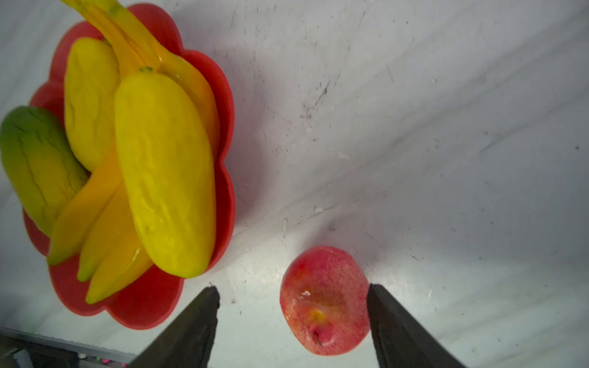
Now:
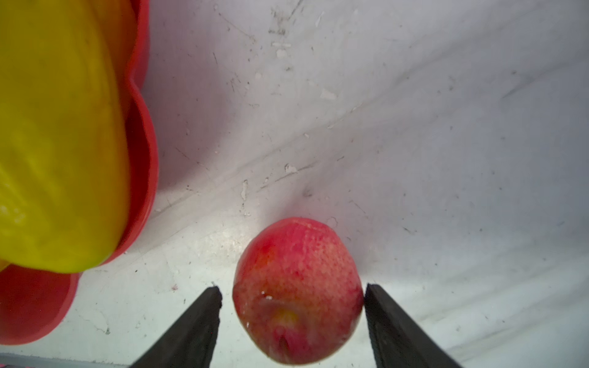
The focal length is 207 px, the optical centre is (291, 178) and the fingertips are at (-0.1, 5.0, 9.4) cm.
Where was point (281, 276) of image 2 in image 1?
[312, 284]
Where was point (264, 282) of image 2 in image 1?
[301, 289]
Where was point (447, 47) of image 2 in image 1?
[430, 118]
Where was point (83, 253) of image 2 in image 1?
[195, 265]
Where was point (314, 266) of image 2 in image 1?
[334, 278]
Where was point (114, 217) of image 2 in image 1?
[210, 245]
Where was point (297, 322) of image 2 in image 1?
[324, 318]
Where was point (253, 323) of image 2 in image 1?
[294, 319]
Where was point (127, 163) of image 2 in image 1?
[216, 212]
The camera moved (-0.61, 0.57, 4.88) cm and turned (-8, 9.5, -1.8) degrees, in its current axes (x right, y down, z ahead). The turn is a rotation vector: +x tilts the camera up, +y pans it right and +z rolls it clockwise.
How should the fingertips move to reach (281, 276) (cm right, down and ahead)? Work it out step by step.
Same point in image 1: (312, 284)
Lens distortion: small, but non-square pixels can throw off triangulation
Depth by eye ≈ 8.2 cm
Right of the camera ≈ -0.4 cm
Down from the camera ≈ 3.6 cm
Offset = (right, down, depth) - fingertips = (-0.4, 3.6, 8.2) - (-0.1, 5.0, 9.4) = (-0.3, -1.4, -1.2) cm
Between the fingers? no
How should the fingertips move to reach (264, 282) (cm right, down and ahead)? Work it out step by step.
Same point in image 1: (301, 289)
Lens distortion: small, but non-square pixels can throw off triangulation
Depth by eye ≈ 8.3 cm
Right of the camera ≈ -1.1 cm
Down from the camera ≈ 3.9 cm
Offset = (right, down, depth) - fingertips = (-1.1, 3.9, 8.3) - (-0.1, 5.0, 9.4) = (-1.0, -1.1, -1.1) cm
Between the fingers? maybe
